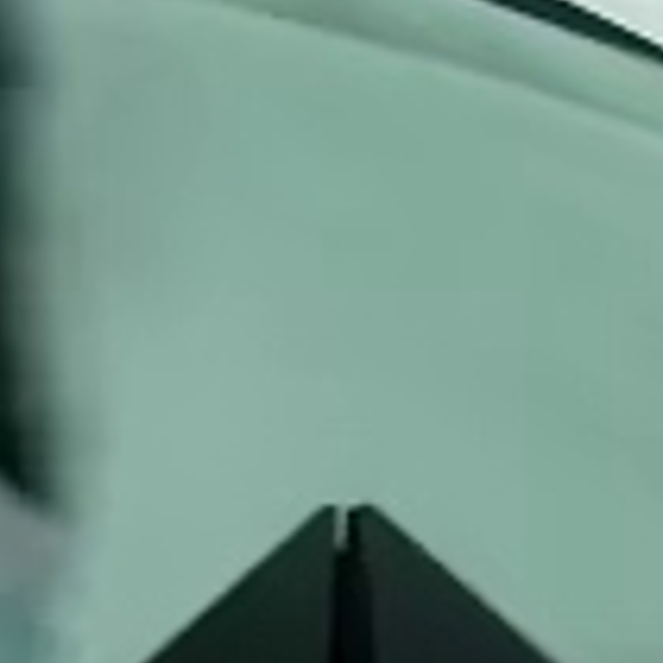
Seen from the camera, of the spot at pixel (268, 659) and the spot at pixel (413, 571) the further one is the spot at pixel (413, 571).
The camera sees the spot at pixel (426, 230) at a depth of 39.1 cm.
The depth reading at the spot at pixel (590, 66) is 38.4 cm.
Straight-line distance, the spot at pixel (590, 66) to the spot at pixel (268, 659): 27.2 cm.
